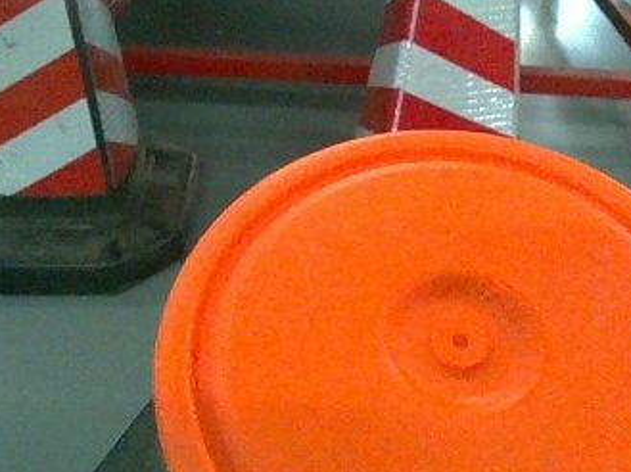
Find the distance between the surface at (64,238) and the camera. 101.4 cm from the camera.
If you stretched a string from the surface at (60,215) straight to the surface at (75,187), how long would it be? ~4.7 cm
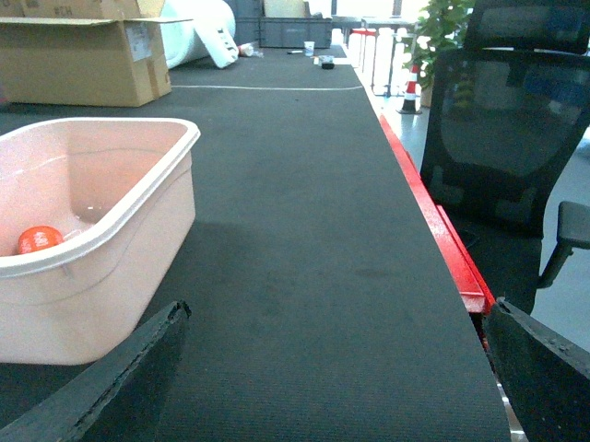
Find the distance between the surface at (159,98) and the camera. 130.9 cm from the camera.
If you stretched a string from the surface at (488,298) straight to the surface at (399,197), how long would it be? ~27.4 cm
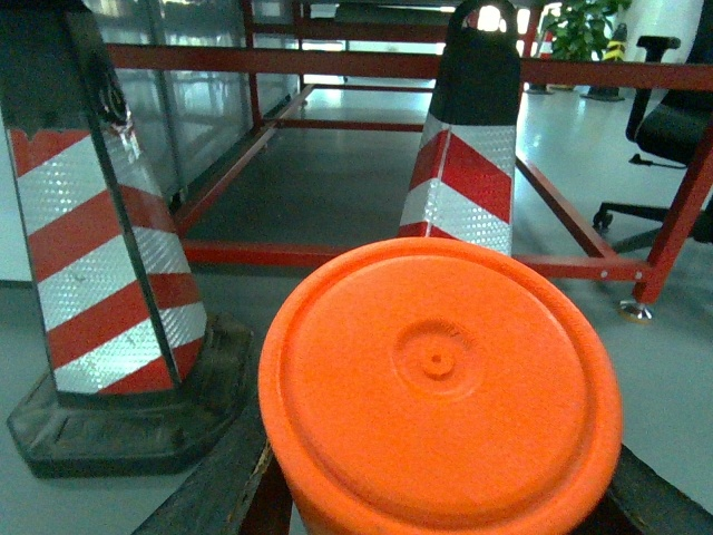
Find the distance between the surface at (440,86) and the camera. 63.9 cm from the camera.
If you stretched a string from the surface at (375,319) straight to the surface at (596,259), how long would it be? ~114.5 cm
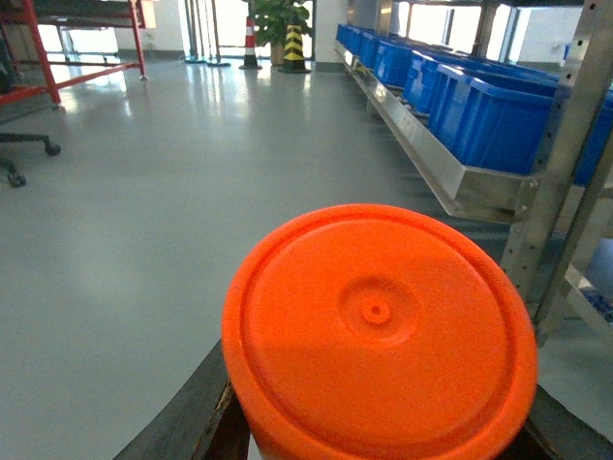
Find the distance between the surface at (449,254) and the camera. 6.7 cm from the camera.
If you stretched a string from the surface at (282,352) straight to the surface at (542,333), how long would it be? ~98.1 cm
